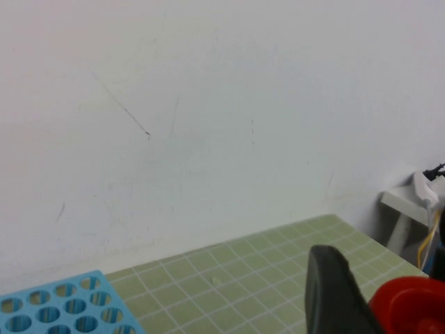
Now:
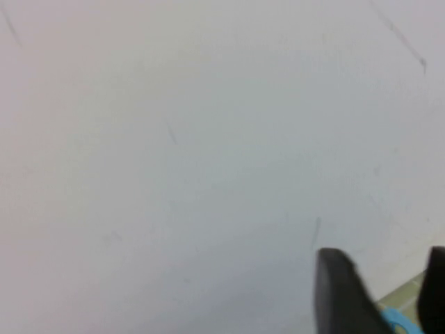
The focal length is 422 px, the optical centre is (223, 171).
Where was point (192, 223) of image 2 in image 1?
out of view
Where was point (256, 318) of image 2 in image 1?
[7, 261]
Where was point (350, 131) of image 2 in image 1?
[93, 155]
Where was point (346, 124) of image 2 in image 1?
[90, 150]
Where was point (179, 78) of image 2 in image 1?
out of view
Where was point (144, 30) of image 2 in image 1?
out of view
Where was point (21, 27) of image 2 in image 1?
out of view
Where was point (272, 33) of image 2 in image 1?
[43, 88]
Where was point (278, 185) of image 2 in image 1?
[37, 174]
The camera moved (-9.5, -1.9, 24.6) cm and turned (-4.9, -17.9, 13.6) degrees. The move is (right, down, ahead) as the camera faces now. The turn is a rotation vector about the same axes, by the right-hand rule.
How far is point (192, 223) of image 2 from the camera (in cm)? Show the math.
In image 1: out of view, so can't triangulate
Depth: about 28.5 cm
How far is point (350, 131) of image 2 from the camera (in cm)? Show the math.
In image 1: (93, 155)
Lens distortion: small
Corrected for the turn = (93, 155) rotated by (4.9, 17.9, -13.6) degrees = (223, 135)
Disparity in x = 223 - 350 = -127 px
Pixels from centre = 223 - 223 = 0 px
Depth = (focal length * move right - pixels from centre * move ahead) / disparity = (422 * (-9.5) - 0 * 24.6) / (-127) = (-4009 - 0) / (-127) = -4009 / (-127) = 31.6 cm
